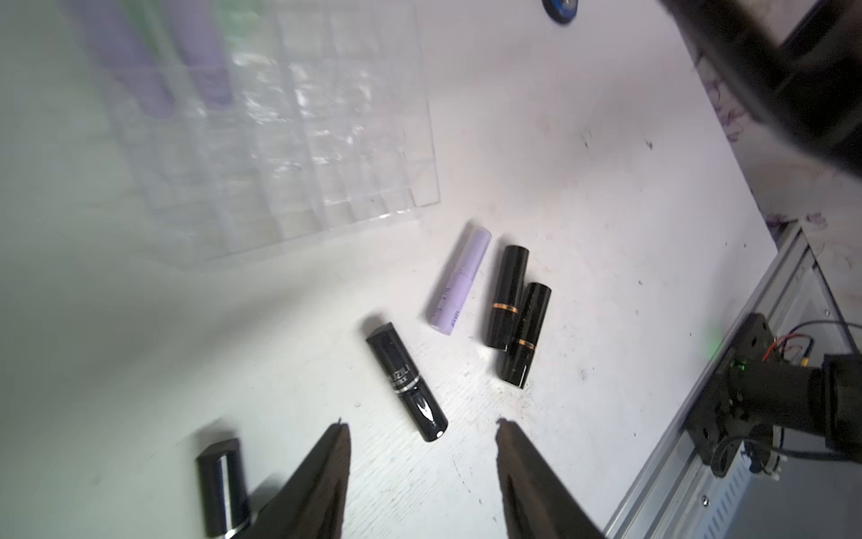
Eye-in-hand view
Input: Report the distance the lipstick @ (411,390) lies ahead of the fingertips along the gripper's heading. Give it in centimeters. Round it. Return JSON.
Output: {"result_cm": 8}
